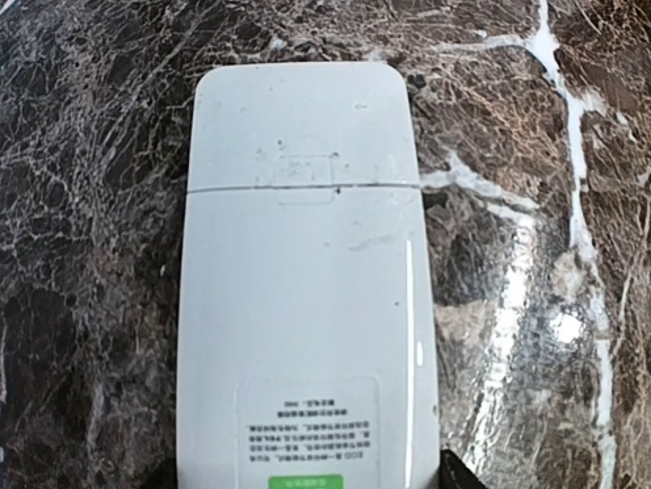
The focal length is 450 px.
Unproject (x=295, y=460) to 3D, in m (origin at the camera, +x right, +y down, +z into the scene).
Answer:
(-0.005, 0.043, 0.082)

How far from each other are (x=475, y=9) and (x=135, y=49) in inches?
4.76

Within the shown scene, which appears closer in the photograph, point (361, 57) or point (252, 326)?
point (252, 326)

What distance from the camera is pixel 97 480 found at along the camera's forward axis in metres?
0.093

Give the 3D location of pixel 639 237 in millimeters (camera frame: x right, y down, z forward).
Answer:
(99, -2, 118)

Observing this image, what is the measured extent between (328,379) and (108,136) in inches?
3.77

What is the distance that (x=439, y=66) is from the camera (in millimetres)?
133

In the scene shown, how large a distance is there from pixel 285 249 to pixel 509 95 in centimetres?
9.1

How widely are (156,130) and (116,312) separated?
0.054 metres

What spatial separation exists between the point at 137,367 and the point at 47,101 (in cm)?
9.5

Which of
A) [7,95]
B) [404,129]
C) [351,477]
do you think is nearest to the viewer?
[351,477]

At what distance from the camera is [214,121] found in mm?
105

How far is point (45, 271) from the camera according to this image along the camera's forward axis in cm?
10.9

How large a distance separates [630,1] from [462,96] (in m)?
0.120

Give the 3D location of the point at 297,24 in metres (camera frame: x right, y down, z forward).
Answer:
(-0.009, -0.073, 0.137)

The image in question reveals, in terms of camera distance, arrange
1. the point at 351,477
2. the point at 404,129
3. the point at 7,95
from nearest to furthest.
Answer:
1. the point at 351,477
2. the point at 404,129
3. the point at 7,95

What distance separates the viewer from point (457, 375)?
0.345ft

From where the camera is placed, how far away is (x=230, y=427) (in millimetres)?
84

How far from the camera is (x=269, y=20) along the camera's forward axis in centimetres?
13.7

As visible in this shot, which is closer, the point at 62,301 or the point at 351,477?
the point at 351,477

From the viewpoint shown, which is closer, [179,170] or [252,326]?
[252,326]

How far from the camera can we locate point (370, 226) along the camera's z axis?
98 mm

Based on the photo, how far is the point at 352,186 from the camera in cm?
10.1
